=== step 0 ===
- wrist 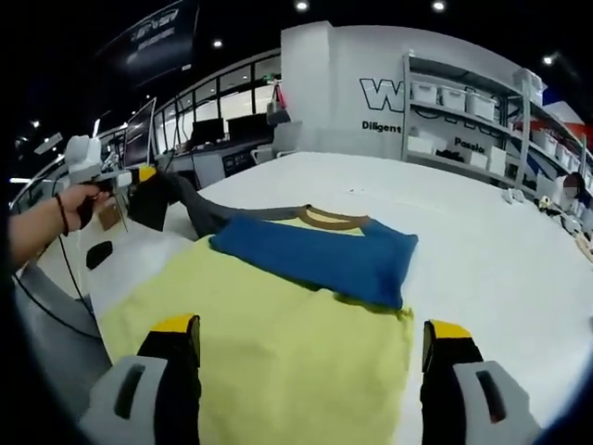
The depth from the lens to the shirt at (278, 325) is 0.180 m.
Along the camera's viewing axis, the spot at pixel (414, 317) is 0.177 m out.
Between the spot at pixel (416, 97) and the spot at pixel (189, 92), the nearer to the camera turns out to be the spot at pixel (416, 97).
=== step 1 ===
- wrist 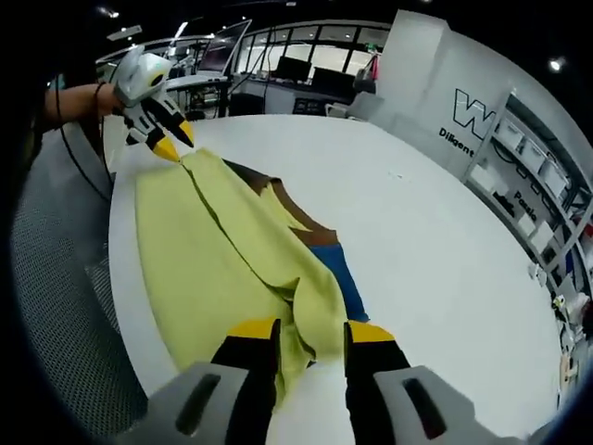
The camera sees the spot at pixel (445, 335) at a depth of 0.167 m.
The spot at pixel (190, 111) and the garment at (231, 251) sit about 4.121 m from each other.
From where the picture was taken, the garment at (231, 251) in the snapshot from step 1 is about 0.184 m away.
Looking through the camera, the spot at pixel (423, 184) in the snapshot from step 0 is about 0.574 m away.
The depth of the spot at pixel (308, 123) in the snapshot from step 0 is 2.344 m.
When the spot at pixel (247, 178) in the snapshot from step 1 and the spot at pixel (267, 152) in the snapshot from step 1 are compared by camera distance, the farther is the spot at pixel (267, 152) in the snapshot from step 1.
